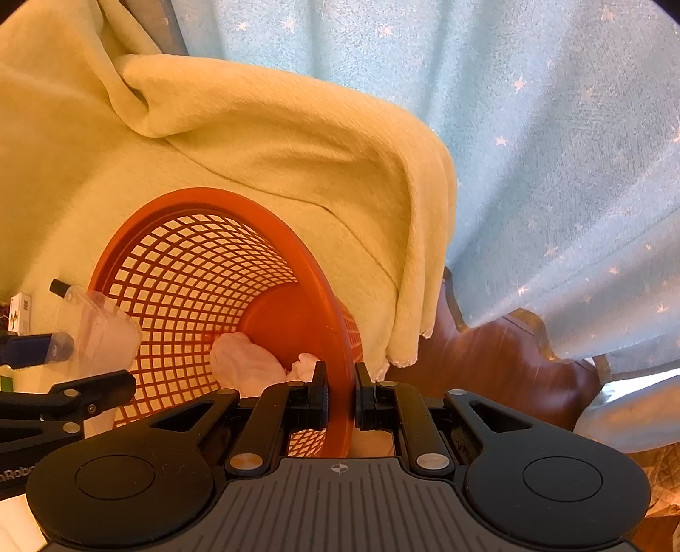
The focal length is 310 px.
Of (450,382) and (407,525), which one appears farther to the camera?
(450,382)

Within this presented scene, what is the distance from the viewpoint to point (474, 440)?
0.062 m

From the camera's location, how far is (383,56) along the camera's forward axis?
0.301 metres

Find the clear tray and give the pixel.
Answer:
[102,336]

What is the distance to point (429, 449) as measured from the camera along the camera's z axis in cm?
5.9

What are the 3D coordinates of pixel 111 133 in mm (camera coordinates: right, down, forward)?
(-408, -289, 400)

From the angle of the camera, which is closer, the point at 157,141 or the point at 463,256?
the point at 157,141

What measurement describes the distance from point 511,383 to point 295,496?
845 mm

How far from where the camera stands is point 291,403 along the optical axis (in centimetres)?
9.5

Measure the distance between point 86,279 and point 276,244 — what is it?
0.413 metres

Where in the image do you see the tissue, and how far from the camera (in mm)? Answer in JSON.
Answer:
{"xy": [247, 361], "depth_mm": 255}

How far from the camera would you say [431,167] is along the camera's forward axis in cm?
27.5

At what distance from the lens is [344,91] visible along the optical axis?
0.260m

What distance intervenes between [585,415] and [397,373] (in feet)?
1.807

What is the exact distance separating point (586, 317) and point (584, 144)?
44.3 cm

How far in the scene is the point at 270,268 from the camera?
22.7 centimetres

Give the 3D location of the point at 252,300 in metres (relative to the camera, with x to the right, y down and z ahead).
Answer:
(-0.075, 0.005, 0.266)

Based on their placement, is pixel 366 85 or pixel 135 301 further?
pixel 366 85

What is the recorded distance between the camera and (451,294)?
0.709 metres
